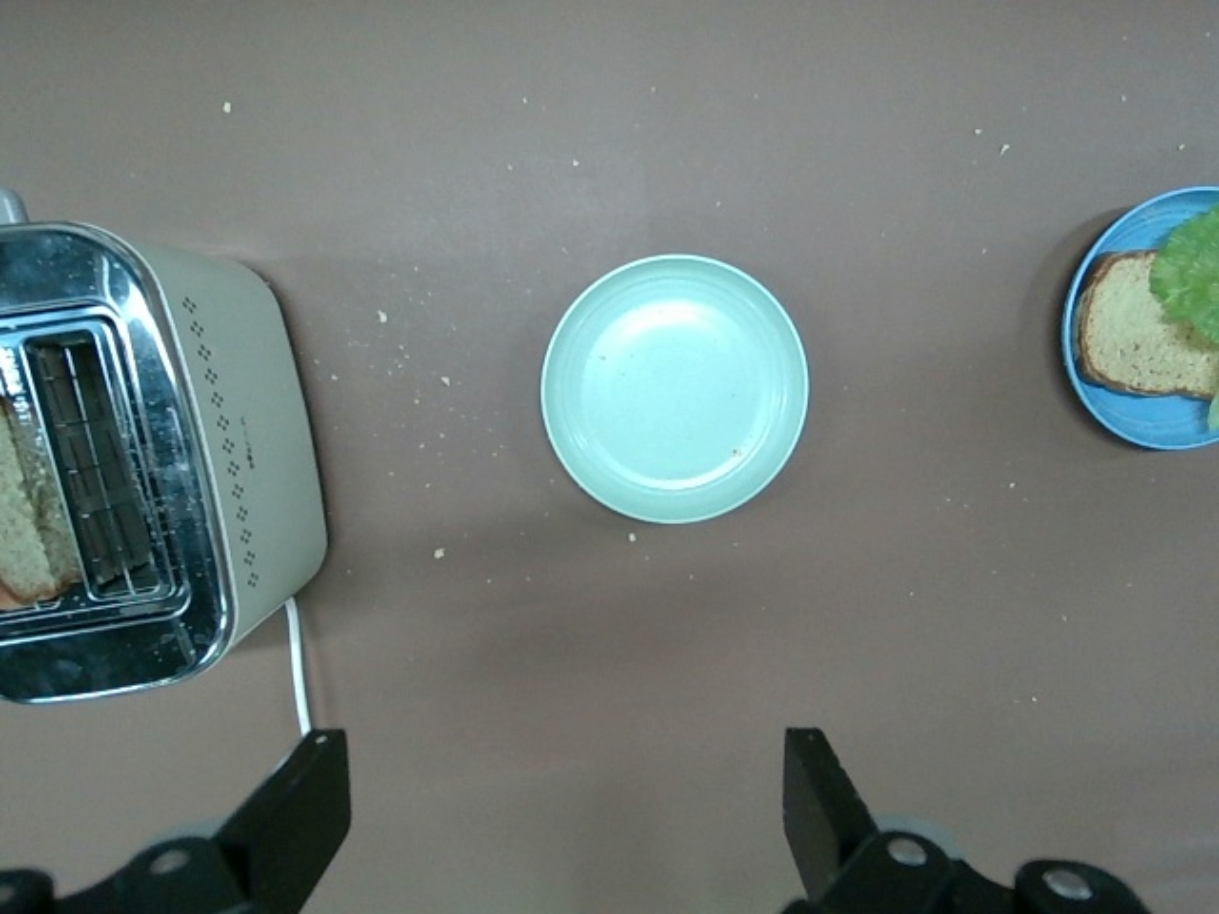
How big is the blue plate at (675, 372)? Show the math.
Actual size ≈ 20.0 cm
Edges: (541, 389), (808, 389)
Apparent size = 808 − 541 = 267 px
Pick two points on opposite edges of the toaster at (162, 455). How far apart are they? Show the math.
Actual size ≈ 23.9 cm
Edges: (162, 246), (162, 684)
Apparent size = 684 − 246 = 438 px
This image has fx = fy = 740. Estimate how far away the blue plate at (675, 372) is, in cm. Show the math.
Distance = focal length × actual size ÷ apparent size = 740 × 20.0 ÷ 267 = 55.4 cm
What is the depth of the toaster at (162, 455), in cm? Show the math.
Distance = focal length × actual size ÷ apparent size = 740 × 23.9 ÷ 438 = 40.4 cm
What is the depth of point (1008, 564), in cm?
60.6
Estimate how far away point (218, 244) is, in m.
0.535
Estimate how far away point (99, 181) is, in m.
0.523
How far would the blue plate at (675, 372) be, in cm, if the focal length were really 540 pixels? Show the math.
Distance = focal length × actual size ÷ apparent size = 540 × 20.0 ÷ 267 = 40.4 cm
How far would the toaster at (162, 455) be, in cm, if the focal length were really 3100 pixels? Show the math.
Distance = focal length × actual size ÷ apparent size = 3100 × 23.9 ÷ 438 = 169.2 cm
